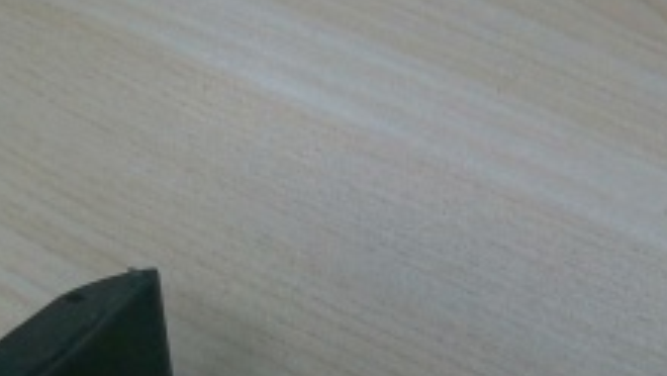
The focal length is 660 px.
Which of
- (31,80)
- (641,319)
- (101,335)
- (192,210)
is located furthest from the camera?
(31,80)

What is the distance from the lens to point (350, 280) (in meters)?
0.107

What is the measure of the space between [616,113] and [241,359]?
0.080 metres

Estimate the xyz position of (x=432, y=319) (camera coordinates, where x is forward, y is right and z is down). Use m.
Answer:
(0.102, 0.016, 0.021)

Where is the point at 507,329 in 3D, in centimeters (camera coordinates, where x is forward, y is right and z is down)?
(9.9, 2.7, 2.2)

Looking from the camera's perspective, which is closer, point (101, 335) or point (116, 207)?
point (101, 335)

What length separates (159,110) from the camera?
131 millimetres

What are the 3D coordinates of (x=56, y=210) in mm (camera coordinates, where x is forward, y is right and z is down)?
(122, -47, 4)

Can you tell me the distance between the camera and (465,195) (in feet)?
0.371

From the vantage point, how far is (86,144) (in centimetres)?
12.9

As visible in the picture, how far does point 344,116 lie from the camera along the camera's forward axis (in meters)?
0.125

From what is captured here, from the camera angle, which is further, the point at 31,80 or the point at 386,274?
the point at 31,80

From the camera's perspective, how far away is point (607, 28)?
0.130m

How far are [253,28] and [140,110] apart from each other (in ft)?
0.091

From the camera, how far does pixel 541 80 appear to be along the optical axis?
0.409ft

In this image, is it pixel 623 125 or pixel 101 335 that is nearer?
pixel 101 335

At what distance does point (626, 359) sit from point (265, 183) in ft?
0.221

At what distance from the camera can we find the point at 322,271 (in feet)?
0.357

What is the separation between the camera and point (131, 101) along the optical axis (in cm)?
13.3

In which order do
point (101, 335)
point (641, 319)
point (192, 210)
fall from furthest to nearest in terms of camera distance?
point (192, 210), point (641, 319), point (101, 335)

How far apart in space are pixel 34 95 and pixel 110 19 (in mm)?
22

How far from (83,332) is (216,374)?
0.036 meters

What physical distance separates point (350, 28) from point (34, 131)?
62 mm
